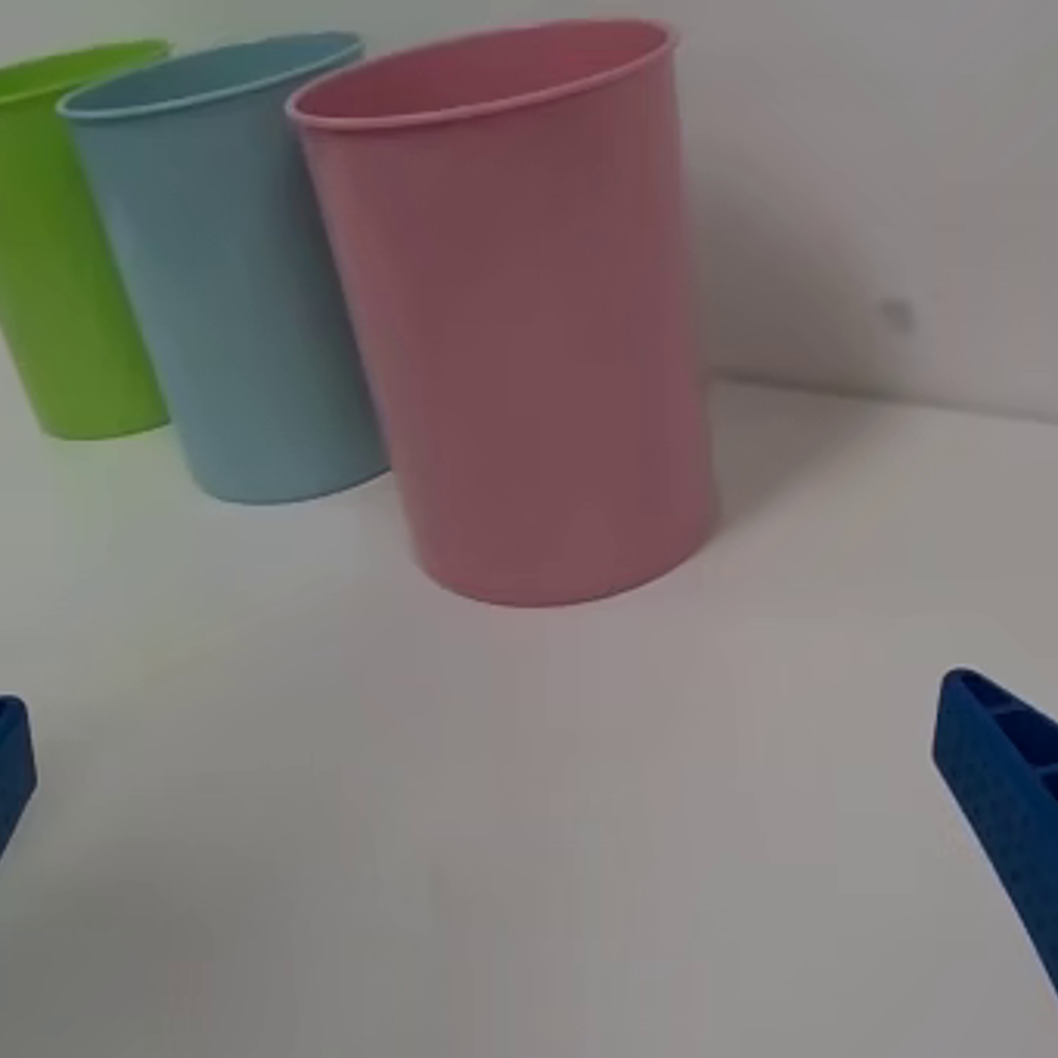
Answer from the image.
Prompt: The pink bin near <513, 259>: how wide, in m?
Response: 0.139 metres

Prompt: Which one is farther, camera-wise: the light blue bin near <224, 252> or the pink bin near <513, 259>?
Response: the light blue bin

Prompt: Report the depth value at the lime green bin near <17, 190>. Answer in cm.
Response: 70.8 centimetres

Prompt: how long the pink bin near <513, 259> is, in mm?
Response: 268 millimetres

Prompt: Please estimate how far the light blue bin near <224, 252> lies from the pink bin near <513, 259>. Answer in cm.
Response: 19.2 centimetres

